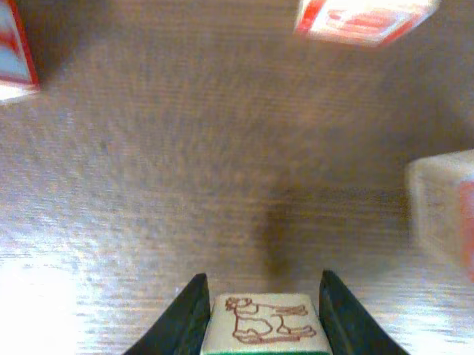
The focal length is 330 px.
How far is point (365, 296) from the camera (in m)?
0.114
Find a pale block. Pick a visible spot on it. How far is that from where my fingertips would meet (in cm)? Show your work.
Where the fingertips would meet: pixel (265, 291), depth ≈ 9.5 cm
Pale block: pixel (262, 323), depth ≈ 7.9 cm
Ahead = object depth - fingertip depth = 7.9 - 9.5 = -1.6 cm
Right of the fingertips ≈ -0.1 cm
Down from the fingertips ≈ 0.2 cm
Distance = sqrt(ahead^2 + right^2 + down^2) = sqrt((-1.6)^2 + (-0.1)^2 + 0.2^2) = 1.6 cm
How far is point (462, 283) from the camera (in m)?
0.114
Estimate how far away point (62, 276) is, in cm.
11.2
